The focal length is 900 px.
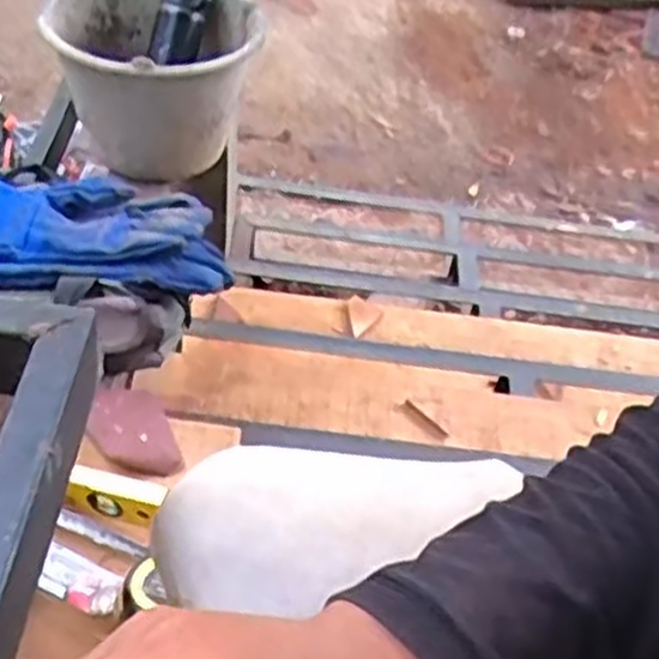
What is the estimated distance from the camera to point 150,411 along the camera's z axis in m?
0.94

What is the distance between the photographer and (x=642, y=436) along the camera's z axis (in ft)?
1.25

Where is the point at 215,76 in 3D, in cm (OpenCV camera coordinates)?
(-14.0, -30.9, 110.5)

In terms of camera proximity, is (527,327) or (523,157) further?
(523,157)

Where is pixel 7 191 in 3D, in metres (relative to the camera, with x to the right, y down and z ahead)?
(-0.370, -0.159, 1.023)

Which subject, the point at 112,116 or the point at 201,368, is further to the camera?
the point at 201,368

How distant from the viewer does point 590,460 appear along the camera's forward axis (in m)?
0.37

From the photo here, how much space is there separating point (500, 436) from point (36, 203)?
736mm

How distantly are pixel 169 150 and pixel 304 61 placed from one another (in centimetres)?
165.4

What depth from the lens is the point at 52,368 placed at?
49.2cm

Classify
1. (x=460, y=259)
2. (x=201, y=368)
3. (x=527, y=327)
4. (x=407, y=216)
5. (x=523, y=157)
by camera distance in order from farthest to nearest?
1. (x=523, y=157)
2. (x=407, y=216)
3. (x=460, y=259)
4. (x=527, y=327)
5. (x=201, y=368)

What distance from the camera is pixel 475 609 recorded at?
0.29 metres

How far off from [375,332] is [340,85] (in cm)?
135.5

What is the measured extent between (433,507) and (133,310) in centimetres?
52.5

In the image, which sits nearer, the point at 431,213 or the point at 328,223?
the point at 328,223

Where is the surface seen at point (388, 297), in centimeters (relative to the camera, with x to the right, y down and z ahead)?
(11.1, -6.0, 171.8)

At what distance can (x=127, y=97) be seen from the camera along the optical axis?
1.11 metres

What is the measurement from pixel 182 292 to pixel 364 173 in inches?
58.72

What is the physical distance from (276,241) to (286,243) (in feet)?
0.09

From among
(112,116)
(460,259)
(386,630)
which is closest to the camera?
(386,630)

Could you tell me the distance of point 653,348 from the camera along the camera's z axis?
1.66 m

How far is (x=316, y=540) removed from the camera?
0.51 metres

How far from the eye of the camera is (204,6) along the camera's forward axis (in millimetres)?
1193
